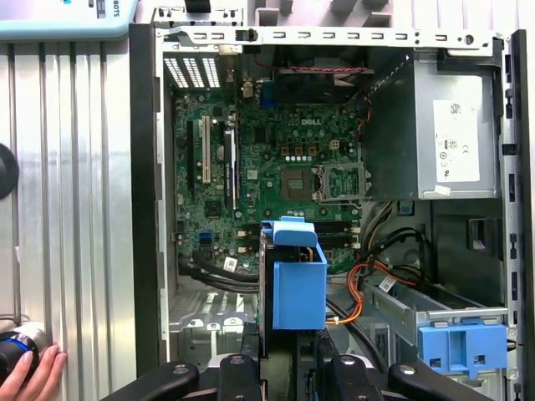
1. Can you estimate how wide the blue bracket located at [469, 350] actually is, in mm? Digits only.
43
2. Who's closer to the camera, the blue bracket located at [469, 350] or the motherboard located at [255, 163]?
blue bracket
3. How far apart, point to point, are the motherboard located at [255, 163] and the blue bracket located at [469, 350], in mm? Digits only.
309
